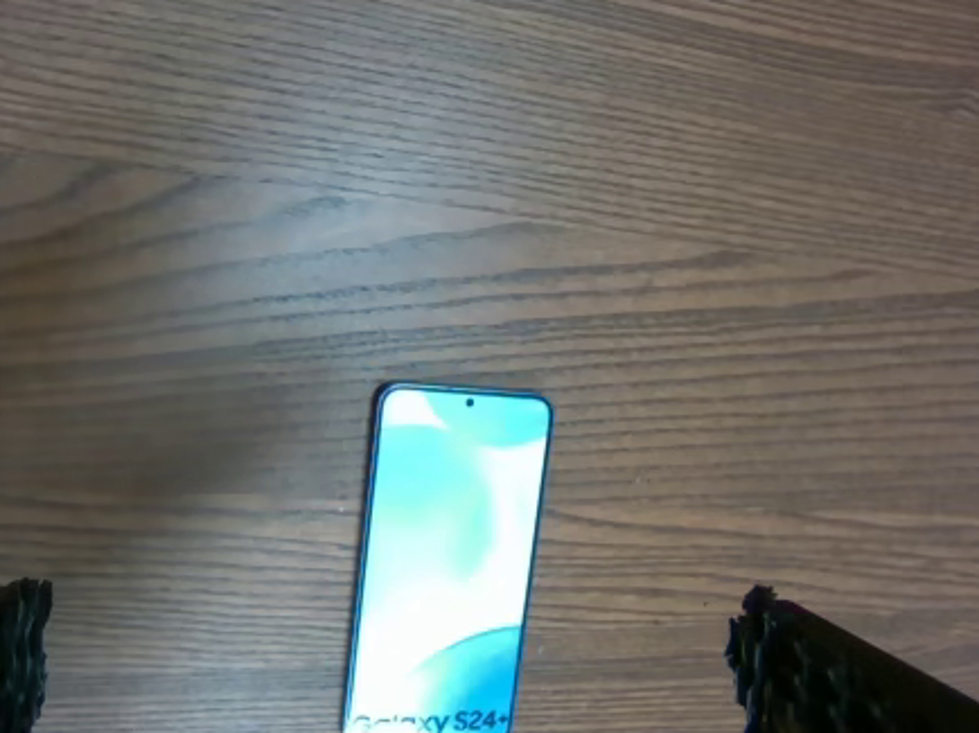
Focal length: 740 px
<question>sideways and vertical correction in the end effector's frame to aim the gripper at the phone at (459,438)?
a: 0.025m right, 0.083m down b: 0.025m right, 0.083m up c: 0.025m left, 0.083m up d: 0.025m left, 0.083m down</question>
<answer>a</answer>
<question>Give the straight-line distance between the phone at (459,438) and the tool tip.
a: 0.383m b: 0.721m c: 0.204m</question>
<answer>c</answer>
